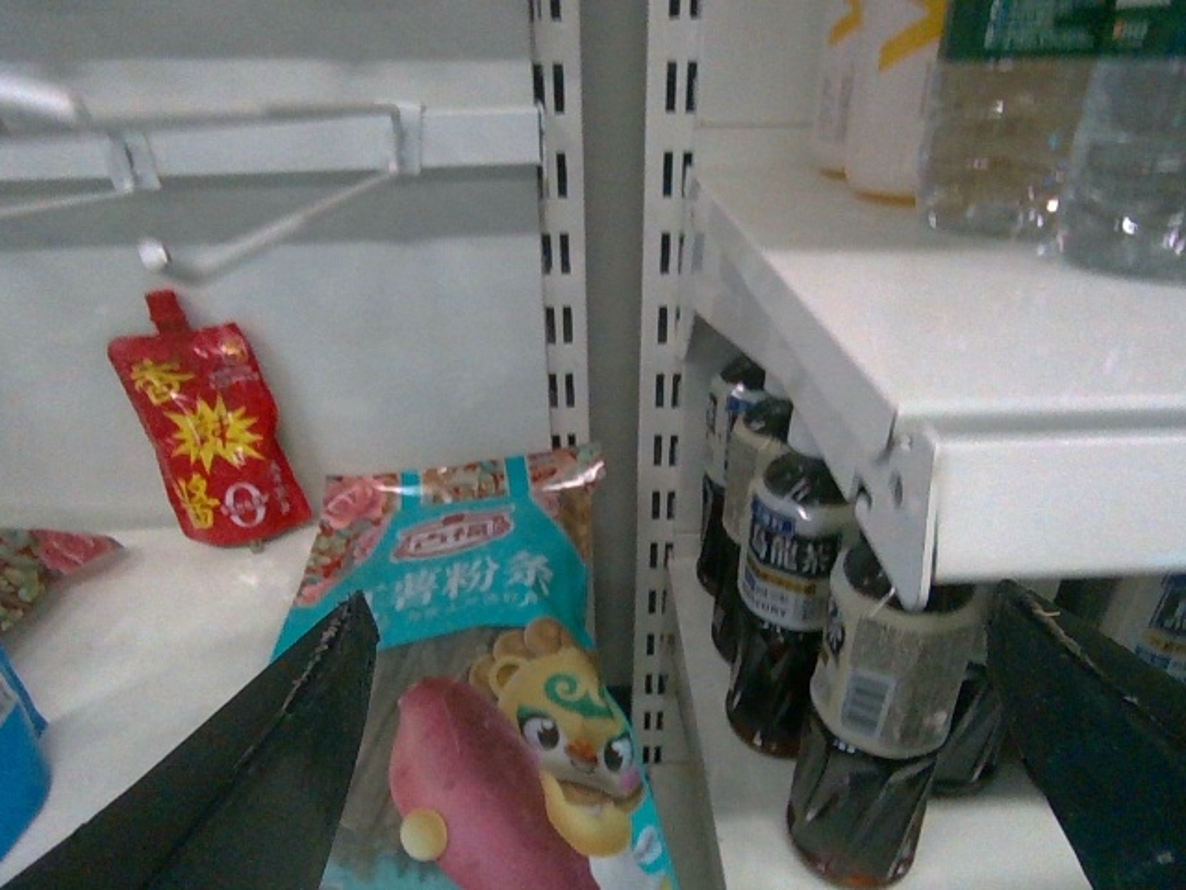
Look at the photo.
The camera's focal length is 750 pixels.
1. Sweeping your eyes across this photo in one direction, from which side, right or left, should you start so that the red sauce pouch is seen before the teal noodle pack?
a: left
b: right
a
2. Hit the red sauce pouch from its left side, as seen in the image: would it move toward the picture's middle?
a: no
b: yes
b
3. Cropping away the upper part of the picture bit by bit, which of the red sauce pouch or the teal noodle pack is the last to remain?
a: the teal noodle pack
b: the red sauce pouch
a
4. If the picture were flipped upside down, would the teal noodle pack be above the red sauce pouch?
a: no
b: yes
b
